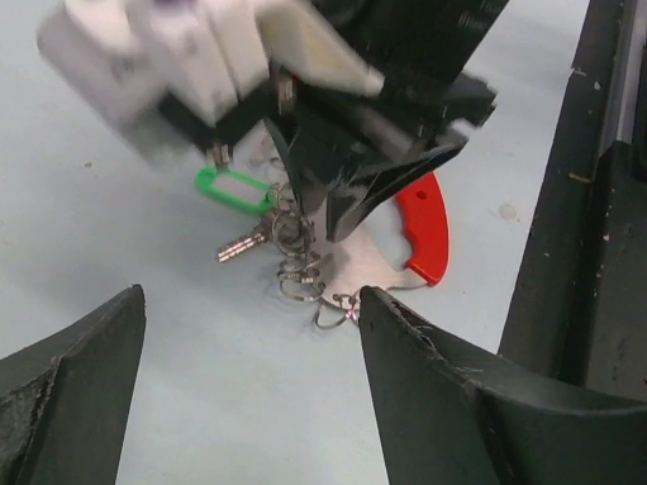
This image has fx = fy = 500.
The green tag at 231,188 sits on which side of the fingers, left or right?
Left
How far into the scene is the green tag at 231,188, counting from the camera? A rough figure will do. Say it as you would aloud.
Twenty-nine centimetres
